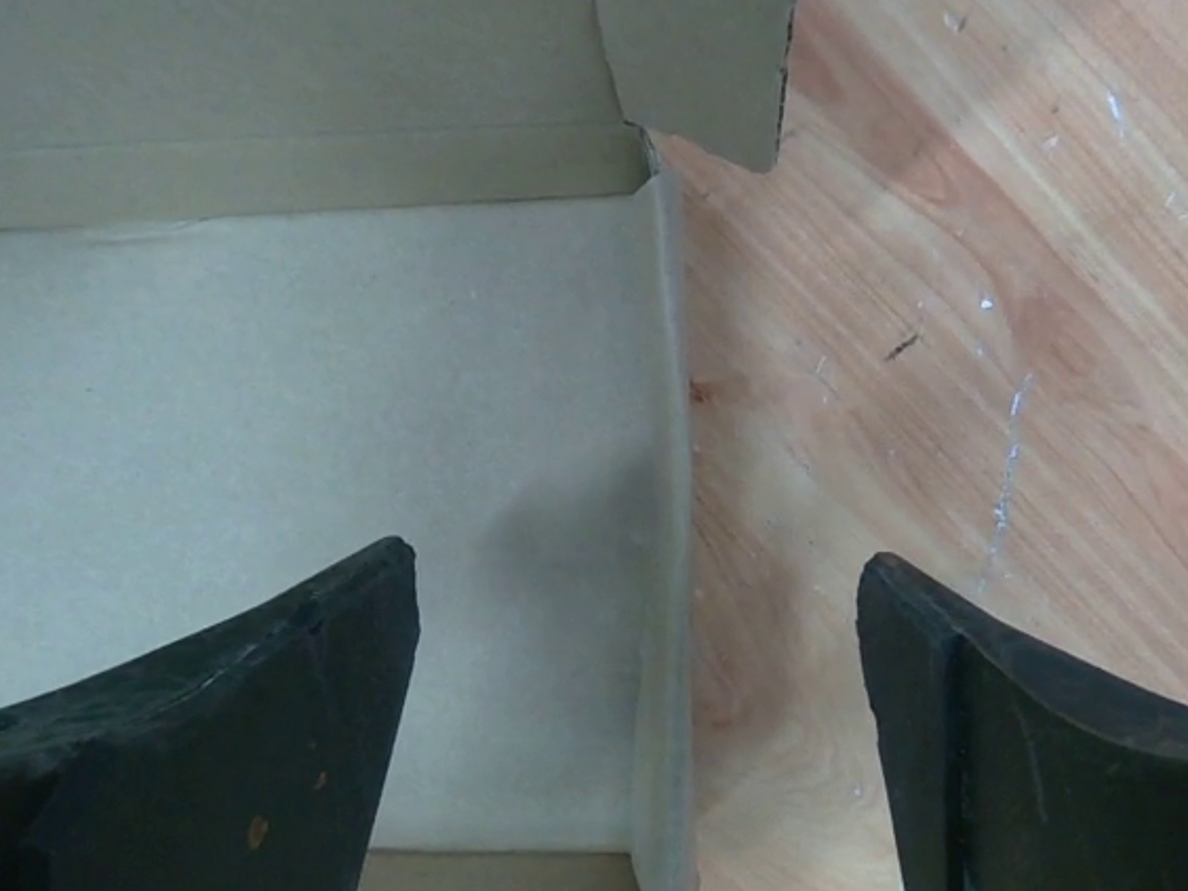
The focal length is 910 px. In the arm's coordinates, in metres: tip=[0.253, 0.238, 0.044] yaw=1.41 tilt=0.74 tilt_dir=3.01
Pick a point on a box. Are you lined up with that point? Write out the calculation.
Box: at (236, 228)
Going straight down, the gripper lands at: (647, 526)
Error right in the picture ≈ -0.078 m
Error up in the picture ≈ 0.059 m
Picture right, in the arm's axes = (cos(yaw), sin(yaw)) = (cos(1.41), sin(1.41)) = (0.160, 0.987)
Picture up, in the arm's axes = (-sin(yaw), cos(yaw)) = (-0.987, 0.160)
Move = error right * picture right + error up * picture up = -0.078 * (0.160, 0.987) + 0.059 * (-0.987, 0.160) = (-0.071, -0.068) m
Goal = tip + move = (0.253, 0.238) + (-0.071, -0.068) = (0.182, 0.170) m
Distance to move = sqrt((-0.071)^2 + (-0.068)^2) = 0.098 m
Lined up (within 0.02 m)? 0.098 >= 0.02, so no
